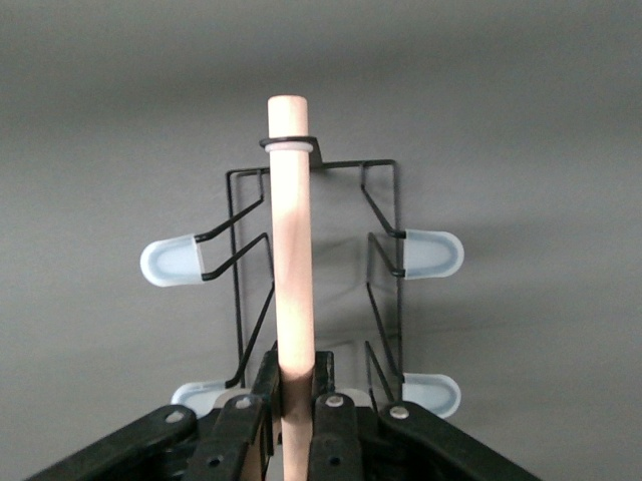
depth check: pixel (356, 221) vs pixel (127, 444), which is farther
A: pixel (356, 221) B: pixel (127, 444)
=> A: pixel (356, 221)
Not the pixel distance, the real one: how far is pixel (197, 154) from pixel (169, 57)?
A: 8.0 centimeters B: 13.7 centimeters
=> A: 8.0 centimeters
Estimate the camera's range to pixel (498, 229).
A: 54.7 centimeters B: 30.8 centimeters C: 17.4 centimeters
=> B: 30.8 centimeters
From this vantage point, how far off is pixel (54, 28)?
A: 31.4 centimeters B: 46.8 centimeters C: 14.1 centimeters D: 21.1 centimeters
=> A: 31.4 centimeters
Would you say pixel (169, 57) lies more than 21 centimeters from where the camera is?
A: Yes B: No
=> A: Yes
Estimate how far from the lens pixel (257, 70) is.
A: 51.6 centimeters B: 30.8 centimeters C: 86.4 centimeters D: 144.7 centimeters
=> B: 30.8 centimeters
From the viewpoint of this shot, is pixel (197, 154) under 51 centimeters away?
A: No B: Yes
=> B: Yes
